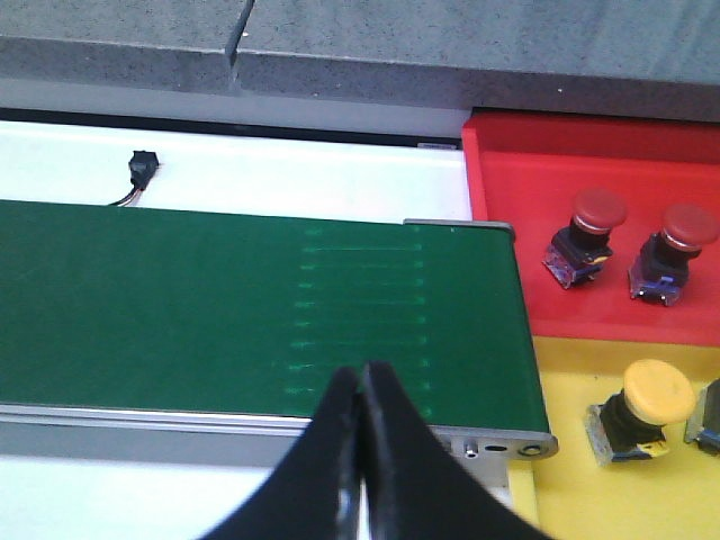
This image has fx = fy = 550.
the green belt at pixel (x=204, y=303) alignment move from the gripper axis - left: 98mm, down: 75mm
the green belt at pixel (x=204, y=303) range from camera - 341mm
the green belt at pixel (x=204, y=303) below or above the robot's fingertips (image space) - above
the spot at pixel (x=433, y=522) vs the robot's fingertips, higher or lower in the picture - lower
